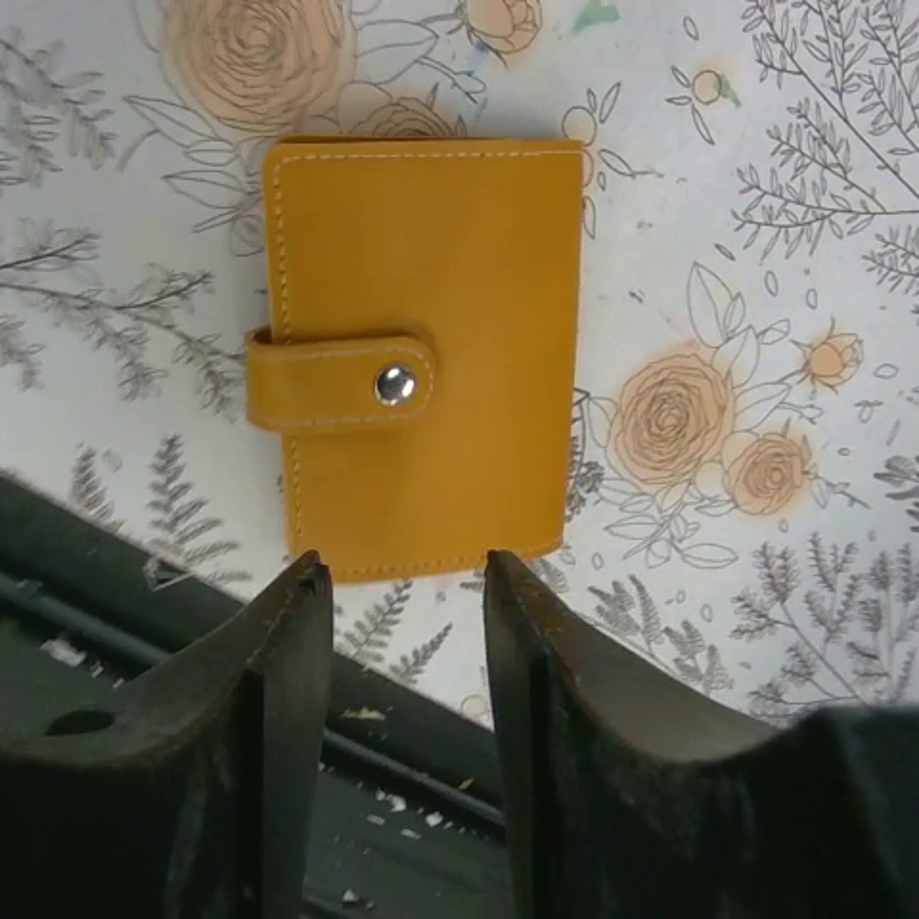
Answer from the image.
Which way to the closing strap from the tool tip, left or right? -> left
How much space is there between your fingertips and the card holder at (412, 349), in centimetres? -> 5.9 cm
how far forward along the gripper's pointing direction is the closing strap relative to the finger tips
Measure in centimetres. -> 5.3 cm
